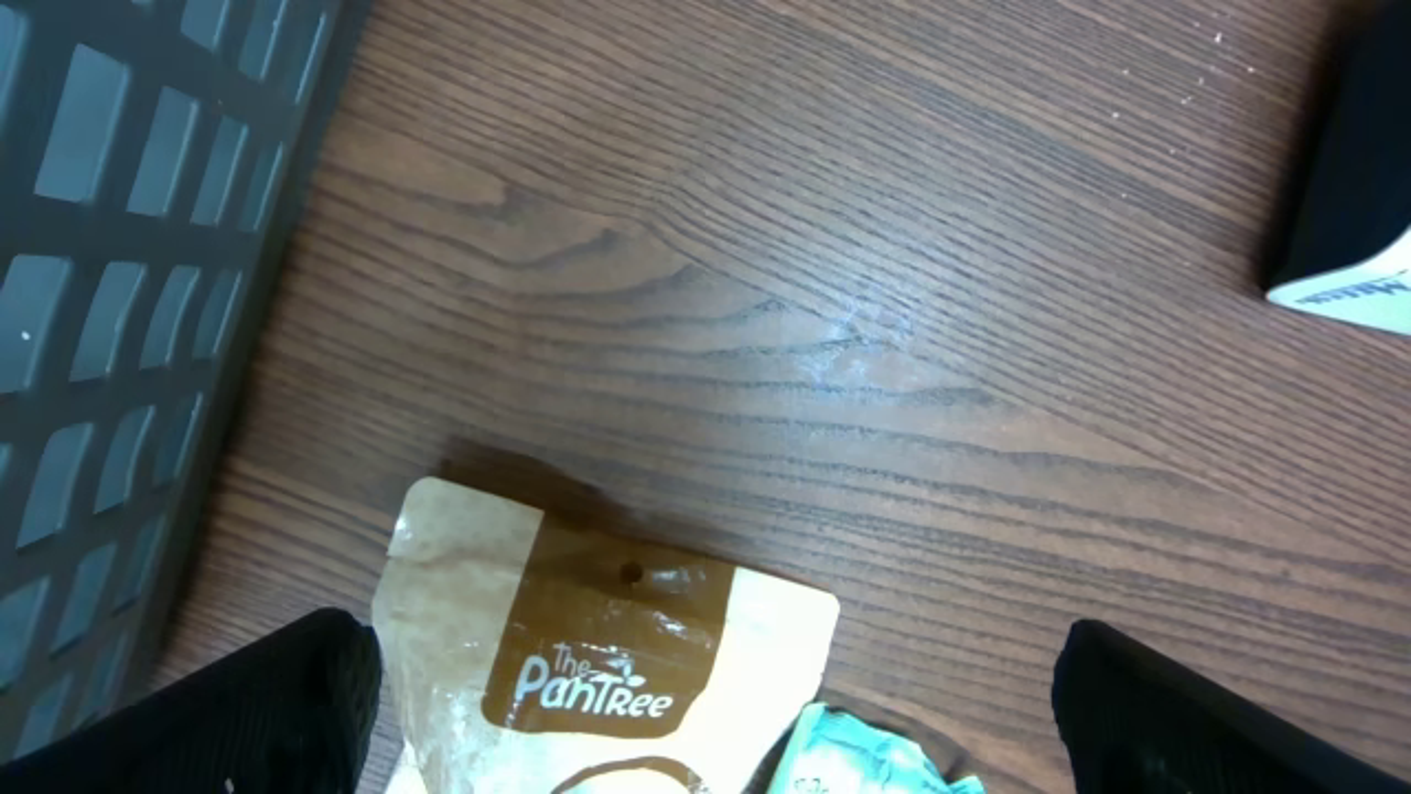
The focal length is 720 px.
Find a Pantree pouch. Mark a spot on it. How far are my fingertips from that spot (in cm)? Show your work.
Where the fingertips would meet: at (702, 651), depth ≈ 9.5 cm
Pantree pouch: at (605, 660), depth ≈ 22.8 cm
Forward = object depth - fingertip depth = 22.8 - 9.5 = 13.3 cm
Right of the fingertips ≈ -3.2 cm
Down from the fingertips ≈ 5.0 cm
Total distance = √(forward² + right² + down²) = √(13.3² + (-3.2)² + 5.0²) = 14.6 cm
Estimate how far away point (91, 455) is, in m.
0.16
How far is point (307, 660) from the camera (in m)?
0.08
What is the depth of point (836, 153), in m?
0.25
